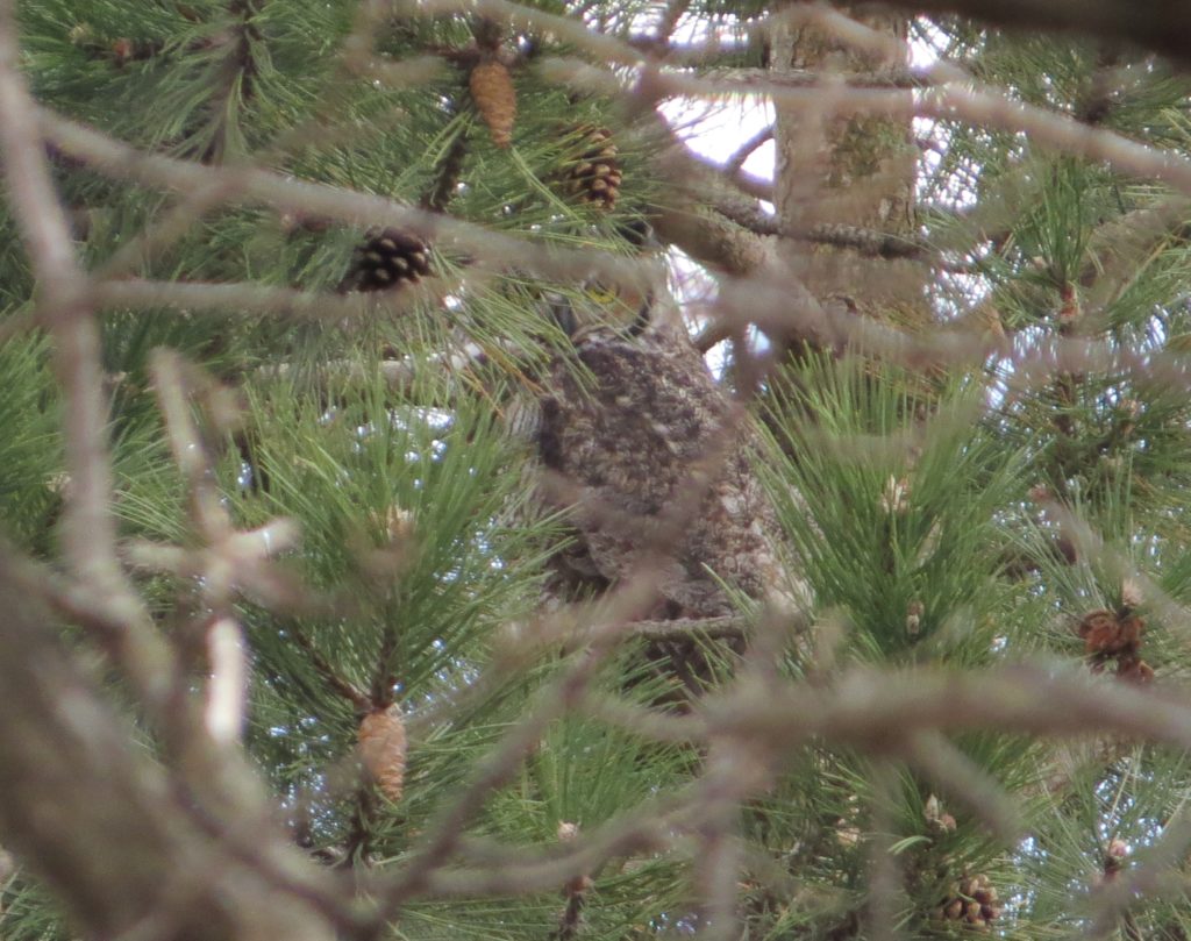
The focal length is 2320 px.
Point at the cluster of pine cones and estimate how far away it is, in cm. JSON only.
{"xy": [1114, 642], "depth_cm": 204.7}
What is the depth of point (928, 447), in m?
1.881
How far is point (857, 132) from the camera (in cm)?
301.5
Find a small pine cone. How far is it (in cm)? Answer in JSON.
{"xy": [384, 749], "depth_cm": 178.0}
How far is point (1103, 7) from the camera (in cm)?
108.0
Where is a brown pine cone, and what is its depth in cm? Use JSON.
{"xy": [494, 99], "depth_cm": 199.3}
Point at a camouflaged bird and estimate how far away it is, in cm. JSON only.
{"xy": [653, 462], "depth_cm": 290.1}
